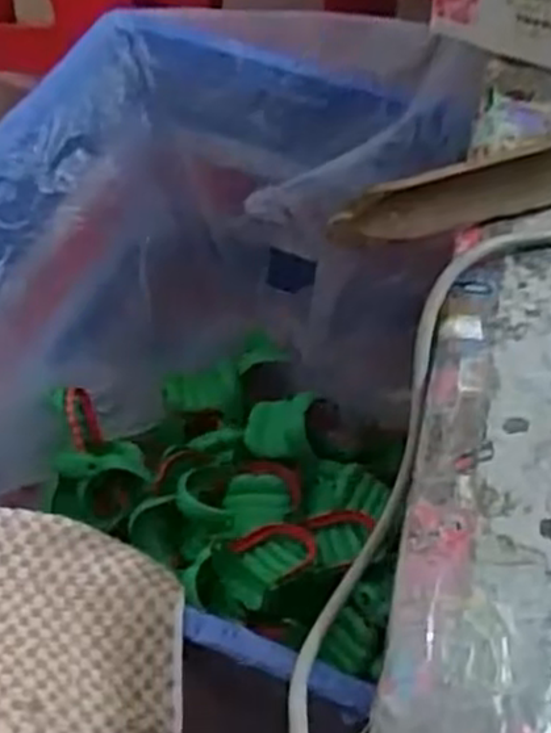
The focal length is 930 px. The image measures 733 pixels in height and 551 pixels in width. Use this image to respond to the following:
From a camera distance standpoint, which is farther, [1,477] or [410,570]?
[1,477]

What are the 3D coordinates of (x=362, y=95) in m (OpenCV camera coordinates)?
(0.083, -0.253, 0.903)

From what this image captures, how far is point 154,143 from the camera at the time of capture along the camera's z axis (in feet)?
3.245

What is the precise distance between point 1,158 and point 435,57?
1.336 ft

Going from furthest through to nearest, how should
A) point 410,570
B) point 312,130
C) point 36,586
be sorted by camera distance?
point 312,130 → point 36,586 → point 410,570

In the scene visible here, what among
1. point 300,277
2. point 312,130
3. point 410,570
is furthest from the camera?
point 300,277

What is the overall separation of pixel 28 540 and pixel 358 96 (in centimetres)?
51.1

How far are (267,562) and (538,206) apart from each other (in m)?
0.548

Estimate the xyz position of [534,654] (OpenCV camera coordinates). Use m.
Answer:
(0.103, 0.114, 0.355)

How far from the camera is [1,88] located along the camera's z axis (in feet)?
4.324

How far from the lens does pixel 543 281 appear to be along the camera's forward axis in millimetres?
457

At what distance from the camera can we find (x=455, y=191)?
465 mm

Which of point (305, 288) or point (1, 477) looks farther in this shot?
point (305, 288)

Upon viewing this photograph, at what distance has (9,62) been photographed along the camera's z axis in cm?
125.3

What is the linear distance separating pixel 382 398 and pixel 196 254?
0.268 meters

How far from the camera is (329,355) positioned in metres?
1.010

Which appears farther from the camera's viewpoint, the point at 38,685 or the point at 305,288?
the point at 305,288

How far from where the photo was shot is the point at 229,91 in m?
0.941

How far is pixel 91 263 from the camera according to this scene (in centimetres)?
97.6

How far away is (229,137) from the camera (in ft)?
3.188

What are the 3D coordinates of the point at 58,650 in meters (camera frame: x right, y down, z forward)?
(-0.150, 0.197, 0.630)

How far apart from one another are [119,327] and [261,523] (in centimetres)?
27.2

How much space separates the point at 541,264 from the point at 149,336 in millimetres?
708
